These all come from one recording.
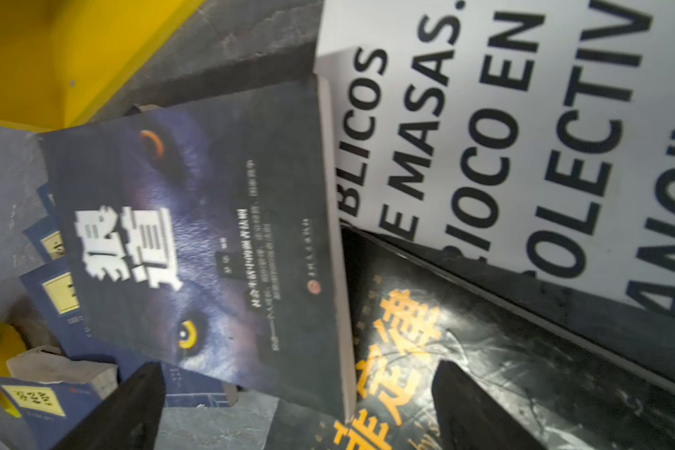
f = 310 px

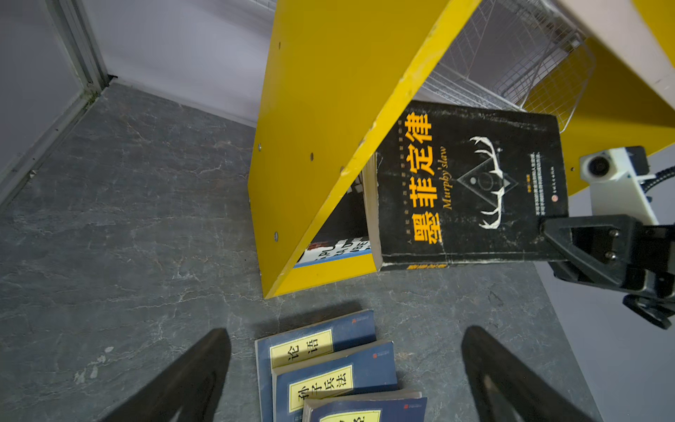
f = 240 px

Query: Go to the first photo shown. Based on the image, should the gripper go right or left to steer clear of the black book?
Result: right
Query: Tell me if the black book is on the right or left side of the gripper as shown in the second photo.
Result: right
